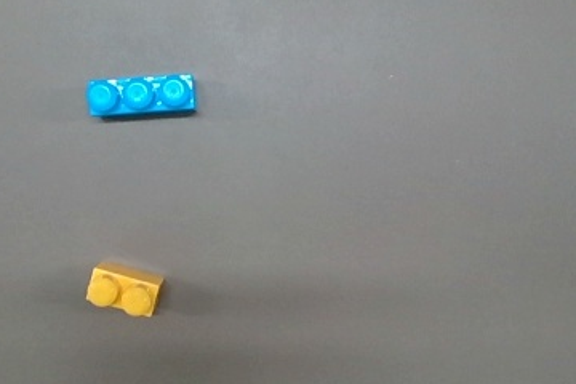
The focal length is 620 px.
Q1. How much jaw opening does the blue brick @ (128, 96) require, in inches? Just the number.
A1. 1.3

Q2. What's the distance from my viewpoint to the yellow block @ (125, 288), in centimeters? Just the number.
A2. 56.4

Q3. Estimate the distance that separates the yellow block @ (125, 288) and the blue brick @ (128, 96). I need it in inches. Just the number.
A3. 6.8

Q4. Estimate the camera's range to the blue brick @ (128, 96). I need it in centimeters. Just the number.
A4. 54.3

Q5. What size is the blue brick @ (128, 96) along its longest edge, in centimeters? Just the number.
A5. 9.2

